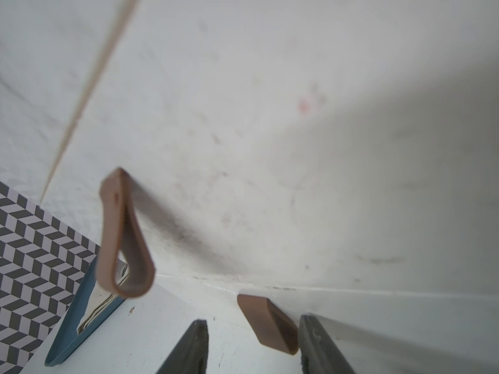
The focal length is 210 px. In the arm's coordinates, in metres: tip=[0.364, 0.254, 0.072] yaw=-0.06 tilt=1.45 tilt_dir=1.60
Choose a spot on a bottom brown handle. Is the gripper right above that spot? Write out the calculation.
Bottom brown handle: at (269, 324)
Spot straight below the gripper: (240, 324)
Gap right in the image ~ 0.007 m
Gap up in the image ~ 0.003 m
Image right, in the arm's axes = (cos(yaw), sin(yaw)) = (cos(-0.06), sin(-0.06)) = (0.998, -0.060)
Image up, in the arm's axes = (-sin(yaw), cos(yaw)) = (0.060, 0.998)
Move = gap right * image right + gap up * image up = 0.007 * (0.998, -0.060) + 0.003 * (0.060, 0.998) = (0.007, 0.003) m
New position = tip + move = (0.364, 0.254) + (0.007, 0.003) = (0.371, 0.257) m
Length of the move = sqrt(0.007**2 + 0.003**2) = 0.008 m
Lined up (within 0.02 m)? 0.008 < 0.02, so yes
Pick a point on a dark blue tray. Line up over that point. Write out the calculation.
Dark blue tray: at (71, 330)
Spot straight below the gripper: (240, 324)
Gap right in the image ~ -0.399 m
Gap up in the image ~ 0.128 m (measured parallel to the ground, though from here the point appears below the landing spot)
Image right, in the arm's axes = (cos(yaw), sin(yaw)) = (cos(-0.06), sin(-0.06)) = (0.998, -0.060)
Image up, in the arm's axes = (-sin(yaw), cos(yaw)) = (0.060, 0.998)
Move = gap right * image right + gap up * image up = -0.399 * (0.998, -0.060) + 0.128 * (0.060, 0.998) = (-0.391, 0.152) m
New position = tip + move = (0.364, 0.254) + (-0.391, 0.152) = (-0.027, 0.406) m
Length of the move = sqrt((-0.391)**2 + 0.152**2) = 0.420 m
Lined up before the move (within 0.02 m)? 0.420 >= 0.02, so no
